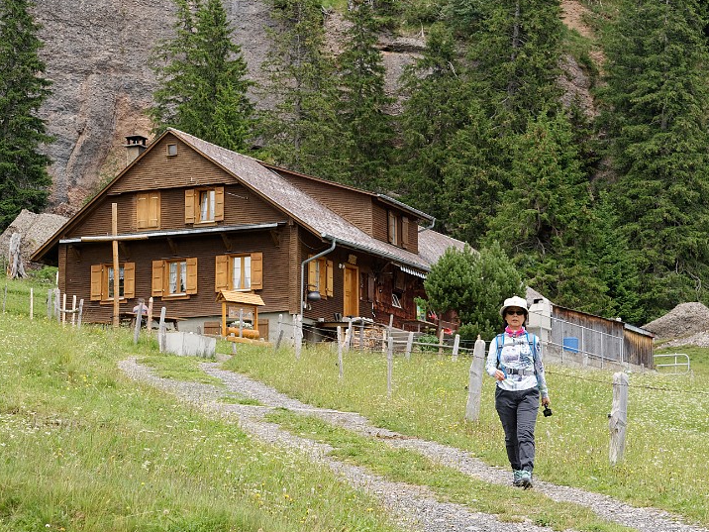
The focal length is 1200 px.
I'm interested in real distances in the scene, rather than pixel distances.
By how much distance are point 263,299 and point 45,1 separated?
44736 mm

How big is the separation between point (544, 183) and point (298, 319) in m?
29.8

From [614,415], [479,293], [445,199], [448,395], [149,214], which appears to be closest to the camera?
[614,415]

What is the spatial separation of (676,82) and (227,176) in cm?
3440

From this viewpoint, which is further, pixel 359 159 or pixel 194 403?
pixel 359 159

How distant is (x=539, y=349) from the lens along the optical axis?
50.6 ft

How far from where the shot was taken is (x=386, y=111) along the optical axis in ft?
246

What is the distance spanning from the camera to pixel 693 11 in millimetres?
71778

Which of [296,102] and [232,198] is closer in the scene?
[232,198]

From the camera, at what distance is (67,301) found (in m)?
45.7

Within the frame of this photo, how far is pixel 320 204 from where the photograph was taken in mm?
47331

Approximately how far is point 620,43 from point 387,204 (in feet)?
103

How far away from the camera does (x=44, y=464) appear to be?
489 inches

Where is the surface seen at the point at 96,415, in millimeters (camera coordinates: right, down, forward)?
(-3719, 2156, 17259)

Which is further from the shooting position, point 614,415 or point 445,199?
point 445,199

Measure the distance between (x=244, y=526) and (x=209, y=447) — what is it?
4387 millimetres

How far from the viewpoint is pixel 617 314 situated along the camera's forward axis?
200 ft

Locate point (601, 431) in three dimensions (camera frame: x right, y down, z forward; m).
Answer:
(4.42, 2.96, 21.52)

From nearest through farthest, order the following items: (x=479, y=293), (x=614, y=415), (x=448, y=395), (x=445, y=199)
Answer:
(x=614, y=415) < (x=448, y=395) < (x=479, y=293) < (x=445, y=199)

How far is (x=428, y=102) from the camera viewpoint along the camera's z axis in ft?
228

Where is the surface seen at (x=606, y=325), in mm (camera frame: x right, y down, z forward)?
(10207, 2407, 48707)

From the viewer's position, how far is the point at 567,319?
4634 centimetres

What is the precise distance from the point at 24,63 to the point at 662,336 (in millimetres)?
38270
